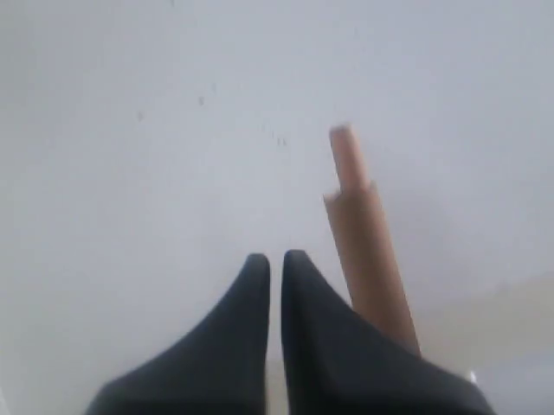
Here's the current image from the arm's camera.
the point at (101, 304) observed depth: 439 mm
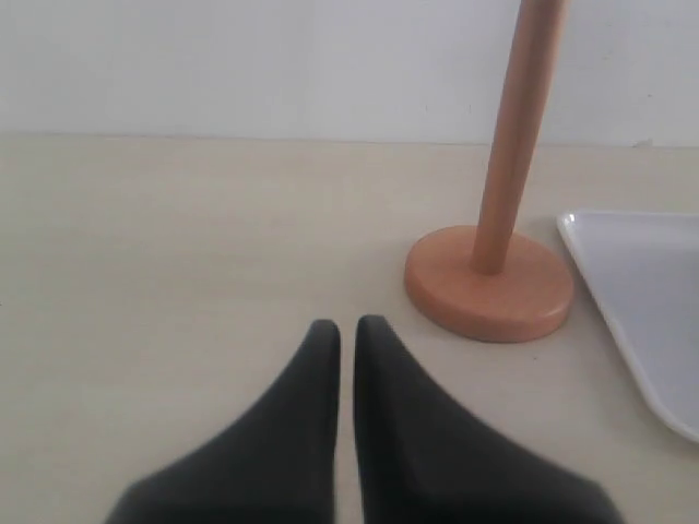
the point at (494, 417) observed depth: 323 mm
